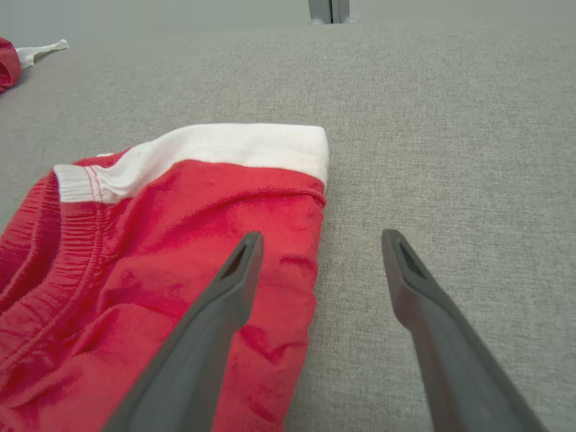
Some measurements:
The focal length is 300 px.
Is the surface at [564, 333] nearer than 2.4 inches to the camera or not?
No
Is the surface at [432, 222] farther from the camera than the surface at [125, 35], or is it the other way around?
surface at [125, 35]
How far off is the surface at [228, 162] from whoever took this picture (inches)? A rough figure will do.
6
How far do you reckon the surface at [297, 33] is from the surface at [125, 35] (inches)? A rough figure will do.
23
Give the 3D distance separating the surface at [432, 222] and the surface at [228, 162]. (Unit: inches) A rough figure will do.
4
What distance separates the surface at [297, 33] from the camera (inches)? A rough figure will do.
11
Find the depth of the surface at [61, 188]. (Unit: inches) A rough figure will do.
6
